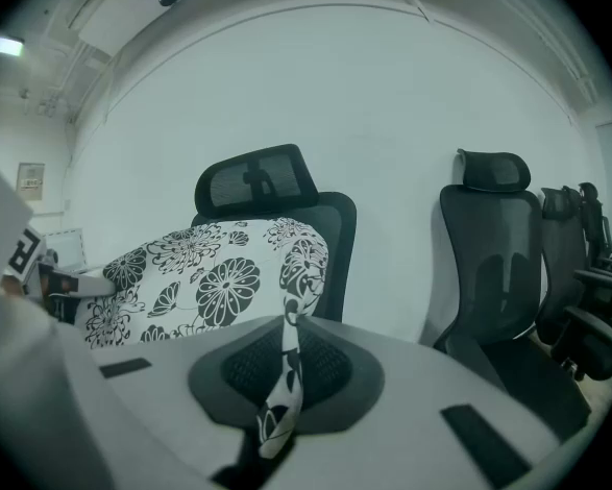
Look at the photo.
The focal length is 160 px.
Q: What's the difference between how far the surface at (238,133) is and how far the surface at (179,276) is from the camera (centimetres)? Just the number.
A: 11.0
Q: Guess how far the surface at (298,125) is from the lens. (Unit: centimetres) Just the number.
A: 26.0
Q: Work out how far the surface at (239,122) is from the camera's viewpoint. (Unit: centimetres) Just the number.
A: 27.6
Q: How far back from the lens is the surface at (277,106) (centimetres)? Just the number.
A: 26.1
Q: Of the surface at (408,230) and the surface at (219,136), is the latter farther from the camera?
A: yes
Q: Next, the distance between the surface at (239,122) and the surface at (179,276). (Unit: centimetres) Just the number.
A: 33.3
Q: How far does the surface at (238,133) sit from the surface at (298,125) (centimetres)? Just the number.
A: 13.5
